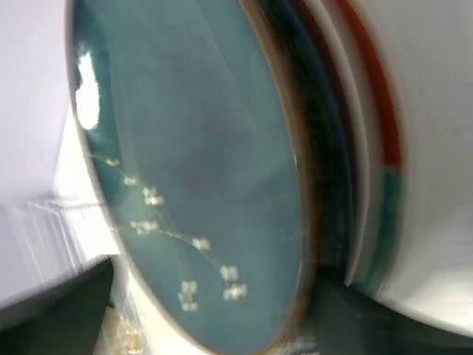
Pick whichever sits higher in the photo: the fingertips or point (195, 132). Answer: Point (195, 132)
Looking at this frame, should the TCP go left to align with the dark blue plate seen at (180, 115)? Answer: Yes
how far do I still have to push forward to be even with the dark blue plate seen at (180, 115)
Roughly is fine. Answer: 8 cm
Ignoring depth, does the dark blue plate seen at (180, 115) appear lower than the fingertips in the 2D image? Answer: No
